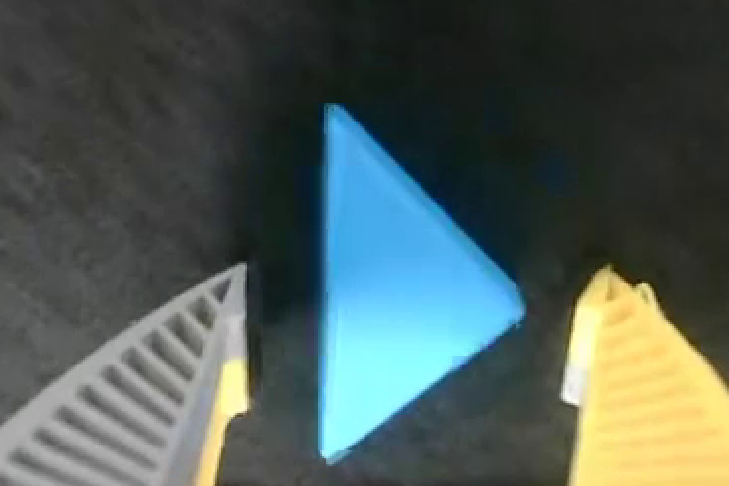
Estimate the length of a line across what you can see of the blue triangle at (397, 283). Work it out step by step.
Physical span ≈ 2.4 cm
Edges: (323, 282), (517, 286)
Span in the image = √((517 - 323)² + (286 - 282)²) = 194 px
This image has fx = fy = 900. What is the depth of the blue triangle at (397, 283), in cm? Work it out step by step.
Depth = focal length · physical span / span in the image = 900 · 2.4 / 194 = 11.1 cm
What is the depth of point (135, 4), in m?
0.104
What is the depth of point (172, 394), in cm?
10.4
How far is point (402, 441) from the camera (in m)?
0.124
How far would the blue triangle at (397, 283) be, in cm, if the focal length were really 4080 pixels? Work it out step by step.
Depth = focal length · physical span / span in the image = 4080 · 2.4 / 194 = 50.5 cm
